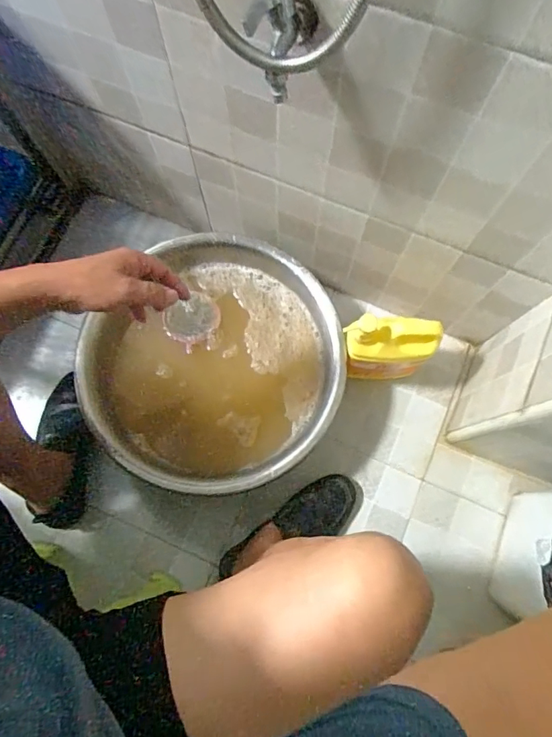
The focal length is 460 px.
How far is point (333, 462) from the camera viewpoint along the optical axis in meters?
0.894

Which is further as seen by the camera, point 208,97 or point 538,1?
point 208,97

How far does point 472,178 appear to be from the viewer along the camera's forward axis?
551mm

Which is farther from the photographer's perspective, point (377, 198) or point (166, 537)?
point (166, 537)

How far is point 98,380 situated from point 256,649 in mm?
595

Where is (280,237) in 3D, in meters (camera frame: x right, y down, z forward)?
(0.008, -0.237, 0.843)

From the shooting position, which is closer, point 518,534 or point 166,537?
point 518,534

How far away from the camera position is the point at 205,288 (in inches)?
34.76

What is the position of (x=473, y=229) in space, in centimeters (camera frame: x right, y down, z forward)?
(26.8, -18.8, 62.9)

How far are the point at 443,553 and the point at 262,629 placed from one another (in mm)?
556

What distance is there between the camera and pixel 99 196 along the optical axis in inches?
39.91

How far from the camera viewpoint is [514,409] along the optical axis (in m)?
0.658

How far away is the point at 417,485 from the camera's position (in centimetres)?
88.0

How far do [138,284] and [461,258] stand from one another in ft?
1.549

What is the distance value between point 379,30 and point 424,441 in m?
0.677

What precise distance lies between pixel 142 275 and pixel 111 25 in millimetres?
330

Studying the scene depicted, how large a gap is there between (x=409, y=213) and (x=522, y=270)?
18.0 cm

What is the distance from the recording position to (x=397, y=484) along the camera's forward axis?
0.883 m

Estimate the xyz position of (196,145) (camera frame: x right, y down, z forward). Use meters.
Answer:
(-0.125, -0.350, 0.728)

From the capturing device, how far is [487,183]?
0.548m

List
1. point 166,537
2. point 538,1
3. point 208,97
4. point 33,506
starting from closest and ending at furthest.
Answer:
point 538,1
point 208,97
point 33,506
point 166,537

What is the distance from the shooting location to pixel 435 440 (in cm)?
89.5

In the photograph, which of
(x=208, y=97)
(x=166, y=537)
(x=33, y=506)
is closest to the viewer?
(x=208, y=97)
